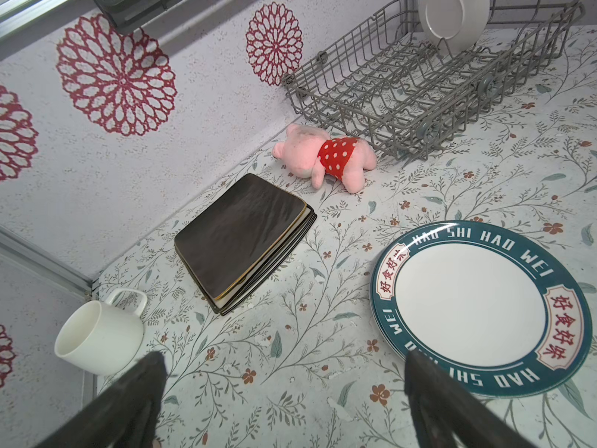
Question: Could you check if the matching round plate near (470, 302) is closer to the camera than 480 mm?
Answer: Yep

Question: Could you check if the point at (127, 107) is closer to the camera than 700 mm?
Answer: Yep

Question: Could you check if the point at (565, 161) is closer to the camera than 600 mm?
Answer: Yep

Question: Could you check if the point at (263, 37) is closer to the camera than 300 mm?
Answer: Nope

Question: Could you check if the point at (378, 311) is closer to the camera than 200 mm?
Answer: Nope

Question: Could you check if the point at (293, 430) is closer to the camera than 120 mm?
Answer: Nope

